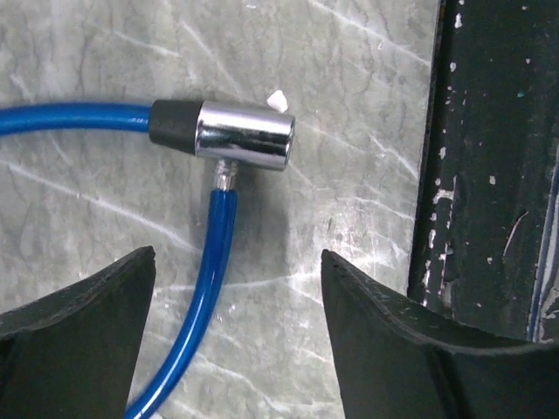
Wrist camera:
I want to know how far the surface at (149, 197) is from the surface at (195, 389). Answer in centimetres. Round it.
About 10 centimetres
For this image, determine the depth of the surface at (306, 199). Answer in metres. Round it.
About 0.19 metres
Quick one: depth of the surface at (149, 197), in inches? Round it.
About 7 inches
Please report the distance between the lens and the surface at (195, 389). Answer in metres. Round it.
About 0.19 metres
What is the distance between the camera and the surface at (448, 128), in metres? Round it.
About 0.19 metres
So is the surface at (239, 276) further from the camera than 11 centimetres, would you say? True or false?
True
